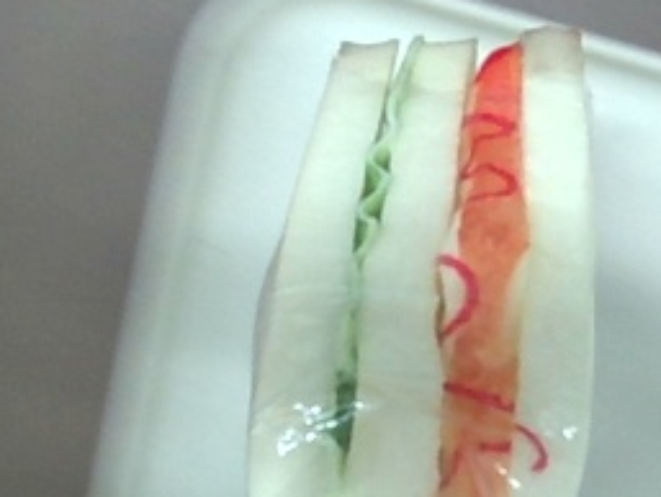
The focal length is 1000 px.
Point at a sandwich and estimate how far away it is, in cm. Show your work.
Location: (423, 439)
Opposite edges: (247, 472), (581, 479)
Apparent size = sqrt((581 - 247)**2 + (479 - 472)**2) = 334 px
Real size ~ 4.6 cm
Depth = focal length * real size / apparent size = 1000 * 4.6 / 334 = 13.8 cm
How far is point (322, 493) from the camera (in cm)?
13.3
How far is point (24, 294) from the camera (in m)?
0.270
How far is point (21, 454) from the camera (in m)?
0.280
